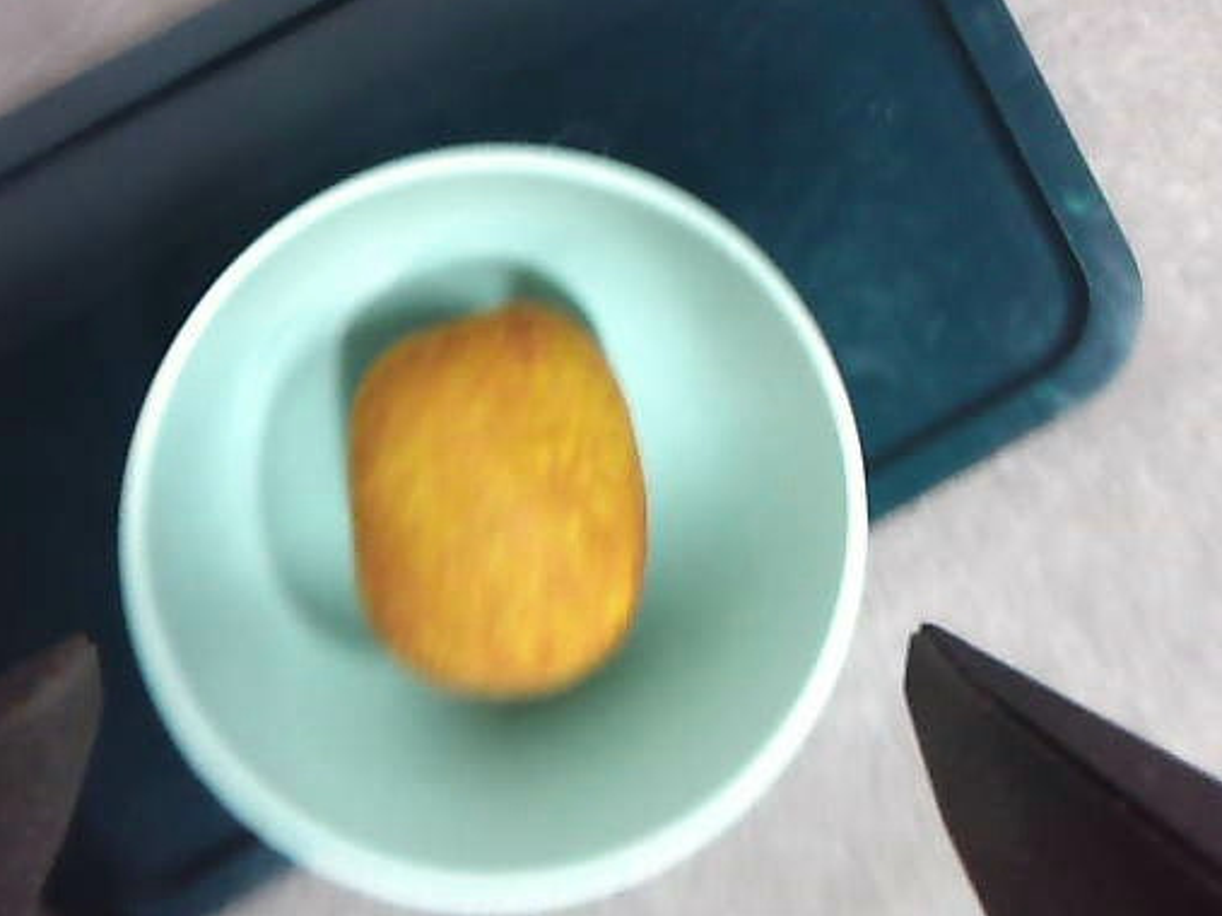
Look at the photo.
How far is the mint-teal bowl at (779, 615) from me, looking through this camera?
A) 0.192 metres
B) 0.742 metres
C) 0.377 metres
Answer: A) 0.192 metres
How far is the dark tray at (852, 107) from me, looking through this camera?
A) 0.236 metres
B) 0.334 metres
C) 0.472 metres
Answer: A) 0.236 metres
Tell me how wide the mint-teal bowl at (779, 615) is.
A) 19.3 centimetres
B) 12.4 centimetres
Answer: B) 12.4 centimetres
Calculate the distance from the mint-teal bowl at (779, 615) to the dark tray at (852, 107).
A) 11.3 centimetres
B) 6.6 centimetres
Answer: A) 11.3 centimetres
